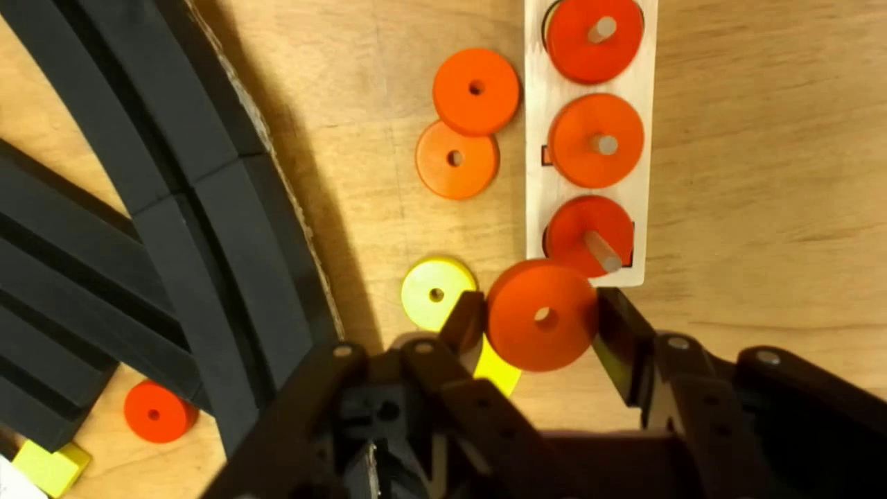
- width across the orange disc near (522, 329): 3.4 centimetres
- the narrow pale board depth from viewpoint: 22.7 centimetres
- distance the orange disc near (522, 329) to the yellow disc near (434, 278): 9.2 centimetres
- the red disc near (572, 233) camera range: 22.0 centimetres
